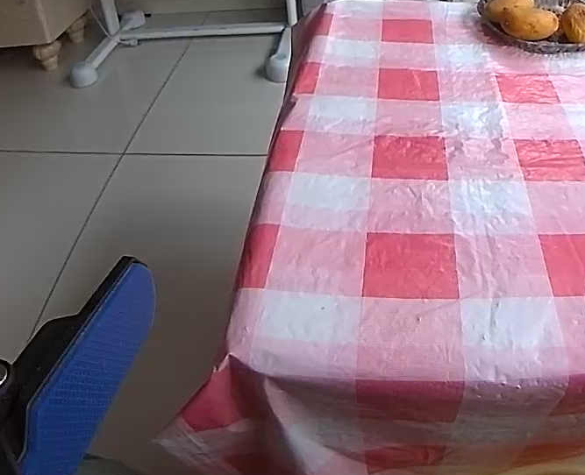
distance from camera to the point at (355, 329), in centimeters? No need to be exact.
30 centimeters or so.
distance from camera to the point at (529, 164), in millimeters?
Estimated at 378 millimeters.
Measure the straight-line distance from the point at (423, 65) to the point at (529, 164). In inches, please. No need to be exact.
It comes to 7 inches.
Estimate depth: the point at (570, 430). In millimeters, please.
It's 308 millimeters away.
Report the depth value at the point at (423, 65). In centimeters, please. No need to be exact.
Maybe 49 centimeters.
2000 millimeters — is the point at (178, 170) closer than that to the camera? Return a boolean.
true
